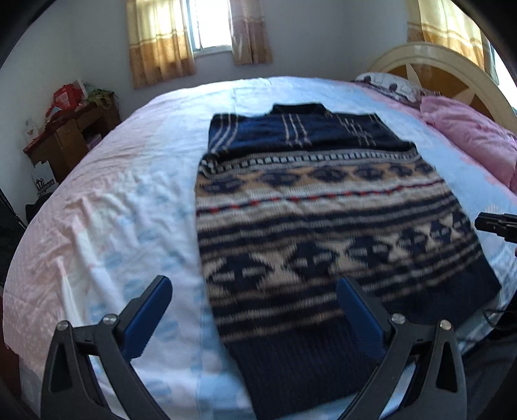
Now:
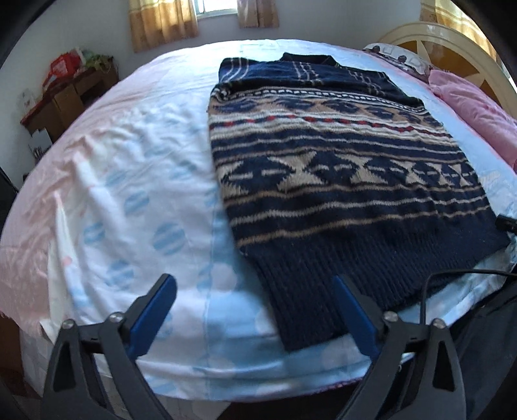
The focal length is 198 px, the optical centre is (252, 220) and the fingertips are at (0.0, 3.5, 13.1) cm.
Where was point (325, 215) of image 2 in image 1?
[299, 313]
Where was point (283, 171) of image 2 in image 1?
[262, 269]
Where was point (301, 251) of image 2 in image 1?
[276, 344]
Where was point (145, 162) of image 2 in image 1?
[138, 247]
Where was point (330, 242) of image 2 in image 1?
[302, 336]
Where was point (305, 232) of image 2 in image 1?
[280, 328]
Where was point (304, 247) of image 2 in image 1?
[278, 341]
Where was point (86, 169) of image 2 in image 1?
[85, 243]
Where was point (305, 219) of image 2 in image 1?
[280, 317]
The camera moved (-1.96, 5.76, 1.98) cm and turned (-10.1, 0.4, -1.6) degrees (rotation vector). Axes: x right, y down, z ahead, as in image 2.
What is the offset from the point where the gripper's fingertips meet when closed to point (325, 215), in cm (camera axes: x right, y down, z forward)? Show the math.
Same point in image 1: (299, 313)
Lens distortion: too large to triangulate
Depth by eye ≈ 15.0 cm
Right of the camera ≈ 5.9 cm
Down from the camera ≈ -0.4 cm
Offset = (right, down, depth) - fingertips = (5.9, -0.4, 15.0) - (0.0, 3.5, 13.1) = (5.9, -3.9, 1.9) cm
Between the fingers? no
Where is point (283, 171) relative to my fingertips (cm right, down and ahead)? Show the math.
Same point in image 1: (262, 269)
Lens distortion: small
Without the rotation = (262, 269) rotated by (10.1, -0.4, 1.6) degrees = (260, 233)
Disparity in y = 233 - 171 = 62 px
Pixels from centre = 233 - 220 = 13 px
Depth = (focal length × move down - pixels from centre × move ahead) / disparity = (198 × 5.76 - 13 × 1.98) / 62 = (1140.48 - 25.74) / 62 = 1114.74 / 62 = 18.0 cm
Right of the camera ≈ 2.9 cm
Down from the camera ≈ -4.6 cm
Offset = (right, down, depth) - fingertips = (2.9, -4.6, 18.0) - (0.0, 3.5, 13.1) = (2.9, -8.1, 4.9) cm
Between the fingers? no
